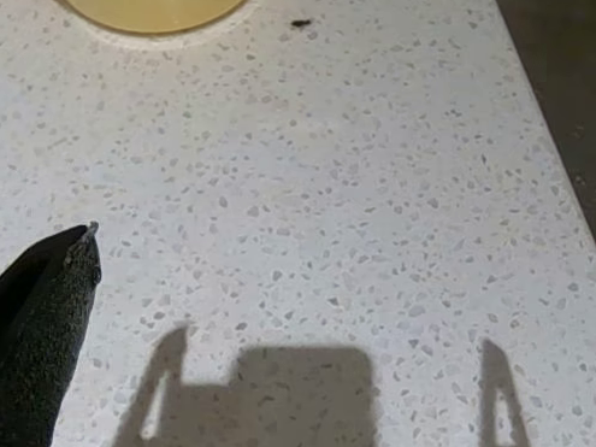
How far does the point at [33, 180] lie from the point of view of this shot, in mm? 315 millimeters
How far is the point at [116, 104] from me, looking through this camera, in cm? 33 centimeters
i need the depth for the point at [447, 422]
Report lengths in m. 0.26 meters
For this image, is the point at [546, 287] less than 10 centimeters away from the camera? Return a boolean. False
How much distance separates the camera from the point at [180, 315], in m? 0.28 meters
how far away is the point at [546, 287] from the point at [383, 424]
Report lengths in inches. 3 inches
